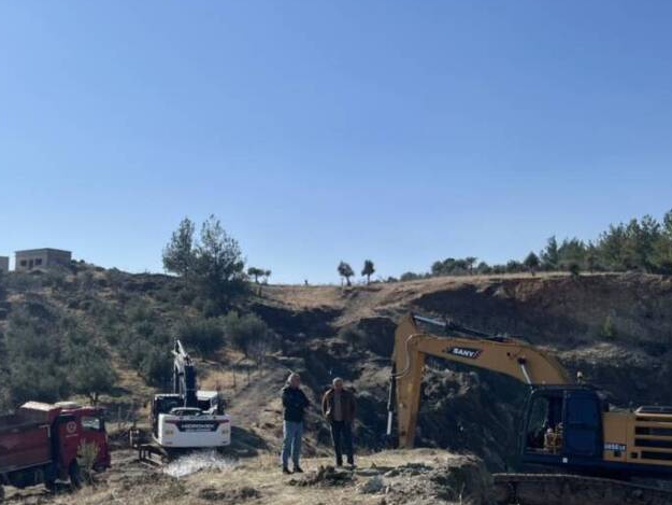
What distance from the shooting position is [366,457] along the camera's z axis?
51.7 feet

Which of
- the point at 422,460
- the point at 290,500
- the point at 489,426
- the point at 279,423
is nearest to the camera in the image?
the point at 290,500

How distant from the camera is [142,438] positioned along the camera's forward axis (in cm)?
2350

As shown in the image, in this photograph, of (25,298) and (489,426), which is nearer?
(489,426)

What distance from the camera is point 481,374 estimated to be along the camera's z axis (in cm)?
3650

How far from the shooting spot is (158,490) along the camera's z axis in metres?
12.2

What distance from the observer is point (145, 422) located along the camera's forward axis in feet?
89.3

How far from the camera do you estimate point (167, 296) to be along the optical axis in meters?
47.0

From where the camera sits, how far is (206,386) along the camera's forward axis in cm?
3190

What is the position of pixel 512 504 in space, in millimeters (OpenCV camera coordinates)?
(3467, 4962, 15663)

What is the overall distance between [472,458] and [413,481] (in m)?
3.28

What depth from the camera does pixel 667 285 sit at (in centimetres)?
4090

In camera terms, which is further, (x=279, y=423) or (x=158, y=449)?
(x=279, y=423)

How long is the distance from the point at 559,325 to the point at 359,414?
15145 mm

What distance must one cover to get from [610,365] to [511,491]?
973 inches

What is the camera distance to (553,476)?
50.3 ft

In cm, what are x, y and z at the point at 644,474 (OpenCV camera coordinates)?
(591, 426, 1538)

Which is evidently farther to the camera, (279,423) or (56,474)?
(279,423)

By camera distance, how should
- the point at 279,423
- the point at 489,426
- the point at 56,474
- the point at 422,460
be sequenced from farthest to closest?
the point at 489,426 > the point at 279,423 > the point at 56,474 > the point at 422,460

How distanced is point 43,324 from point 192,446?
23.0 meters

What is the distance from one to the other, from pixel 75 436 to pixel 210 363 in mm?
16613

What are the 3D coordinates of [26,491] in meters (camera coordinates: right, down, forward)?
(-6.97, 5.38, 17.51)

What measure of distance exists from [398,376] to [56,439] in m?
8.33
